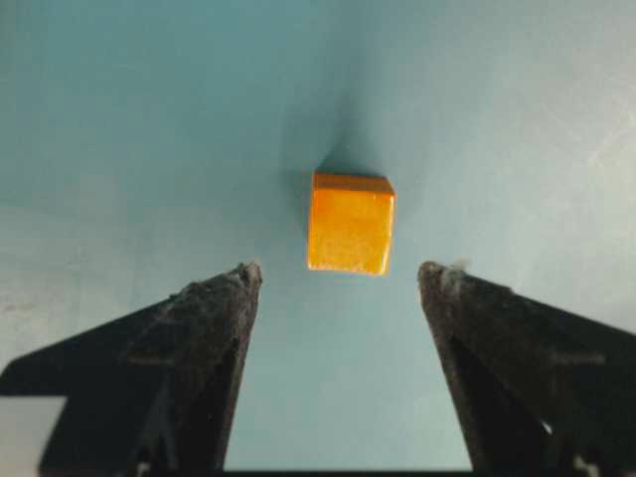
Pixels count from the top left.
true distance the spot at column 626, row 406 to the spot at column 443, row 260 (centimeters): 14.6
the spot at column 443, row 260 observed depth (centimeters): 22.2
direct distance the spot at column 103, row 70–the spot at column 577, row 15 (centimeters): 14.6
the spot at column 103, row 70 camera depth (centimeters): 19.9
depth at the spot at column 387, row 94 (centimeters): 20.3
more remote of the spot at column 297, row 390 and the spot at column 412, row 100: spot at column 297, row 390
